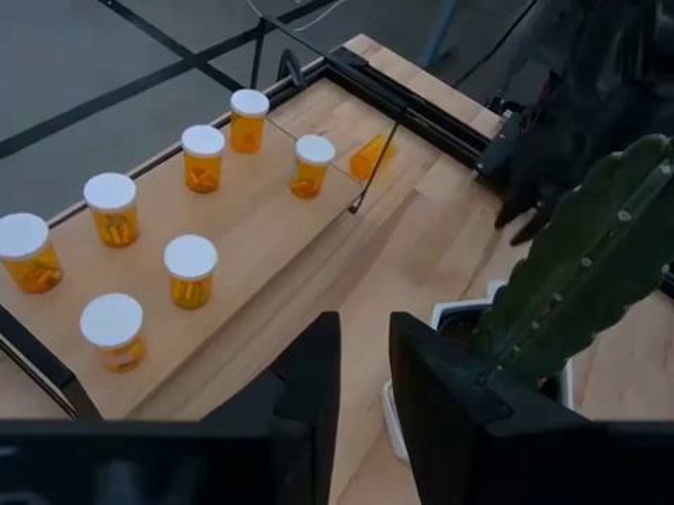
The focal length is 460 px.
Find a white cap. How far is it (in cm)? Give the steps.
Position in the image: (190, 253)
Edges: (164, 257), (216, 257)
Size in the image = 216 - 164 = 52 px
Actual size ≈ 4.4 cm
Distance from the camera = focal length × actual size / size in the image = 460 × 4.4 / 52 = 38.9 cm
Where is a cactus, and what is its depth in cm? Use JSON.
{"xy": [624, 225], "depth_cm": 22.9}
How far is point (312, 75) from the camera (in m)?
0.77
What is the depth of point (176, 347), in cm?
41.7
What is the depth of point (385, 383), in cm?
49.4
